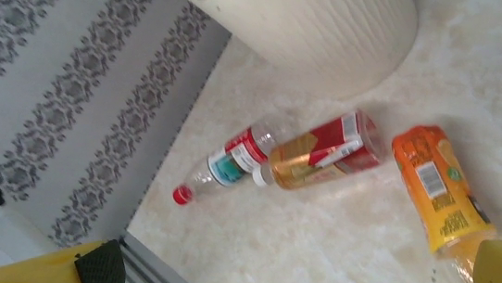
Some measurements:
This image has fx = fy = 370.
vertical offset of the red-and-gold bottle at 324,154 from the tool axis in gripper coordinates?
15.5 cm down
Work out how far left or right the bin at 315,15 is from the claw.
2.2 cm to the right
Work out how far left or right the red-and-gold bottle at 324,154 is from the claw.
3.4 cm to the right
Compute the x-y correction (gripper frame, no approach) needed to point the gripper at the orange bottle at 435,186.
13.3 cm to the right / 13.5 cm down
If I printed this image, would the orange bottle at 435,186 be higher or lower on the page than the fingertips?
higher
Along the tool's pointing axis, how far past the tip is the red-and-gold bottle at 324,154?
approx. 31.0 cm
